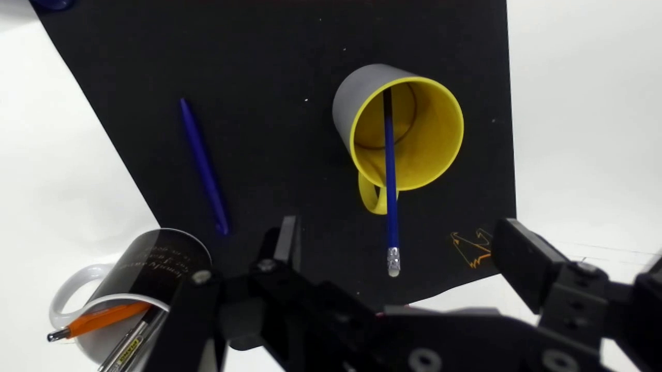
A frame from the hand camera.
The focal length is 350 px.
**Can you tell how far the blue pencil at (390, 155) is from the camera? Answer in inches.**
roughly 11 in

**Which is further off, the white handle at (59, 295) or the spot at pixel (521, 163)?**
the spot at pixel (521, 163)

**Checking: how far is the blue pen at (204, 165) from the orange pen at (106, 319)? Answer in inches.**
roughly 6 in

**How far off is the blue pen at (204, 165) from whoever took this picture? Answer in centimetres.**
roughly 33 cm

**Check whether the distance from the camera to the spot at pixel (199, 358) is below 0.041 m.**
no

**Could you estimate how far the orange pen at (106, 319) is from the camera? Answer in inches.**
roughly 11 in

